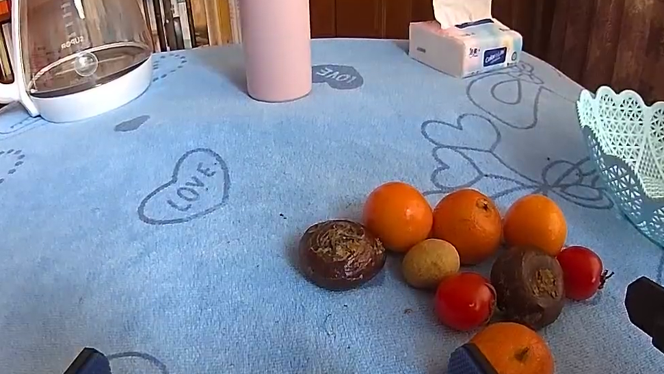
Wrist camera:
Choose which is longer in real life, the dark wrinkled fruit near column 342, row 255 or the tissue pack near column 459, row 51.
the tissue pack

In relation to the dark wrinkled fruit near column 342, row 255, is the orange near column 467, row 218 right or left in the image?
right

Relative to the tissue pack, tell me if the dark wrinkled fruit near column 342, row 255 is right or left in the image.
left

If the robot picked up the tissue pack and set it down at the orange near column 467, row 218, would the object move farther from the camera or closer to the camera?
closer

